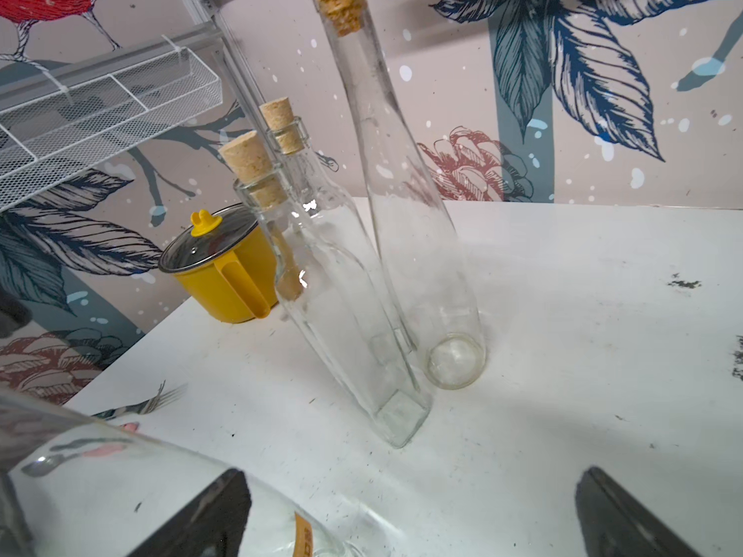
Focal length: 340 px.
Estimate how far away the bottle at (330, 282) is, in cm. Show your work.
Real span ≈ 5.8 cm
Edges: (288, 313), (360, 262)
Span in pixels = √((360 - 288)² + (313 - 262)²) = 88 px
Distance from the camera = focal length × real span / span in pixels = 340 × 5.8 / 88 = 22.4 cm
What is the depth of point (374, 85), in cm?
19.8
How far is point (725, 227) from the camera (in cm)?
40.1
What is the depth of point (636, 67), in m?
0.411
